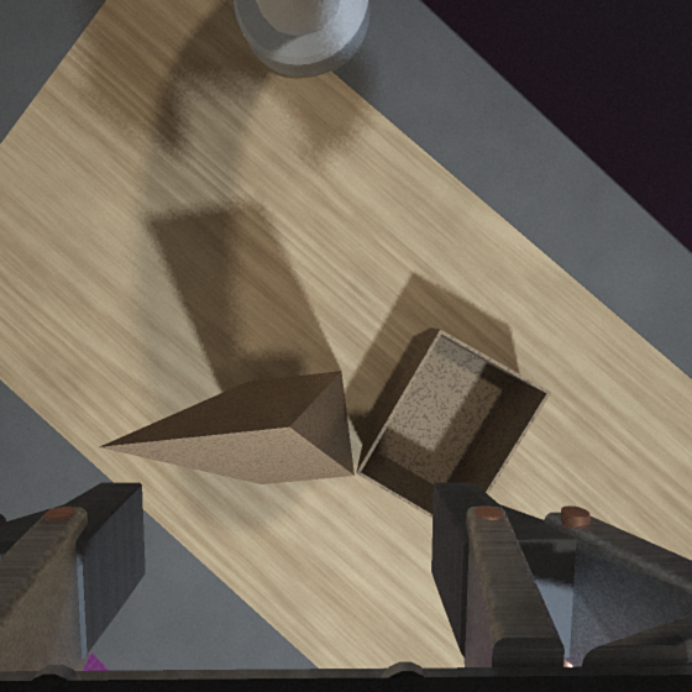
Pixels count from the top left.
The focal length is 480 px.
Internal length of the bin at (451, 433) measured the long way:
9 cm
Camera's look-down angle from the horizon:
84 degrees
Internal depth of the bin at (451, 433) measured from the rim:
6 cm
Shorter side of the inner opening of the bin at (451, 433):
7 cm
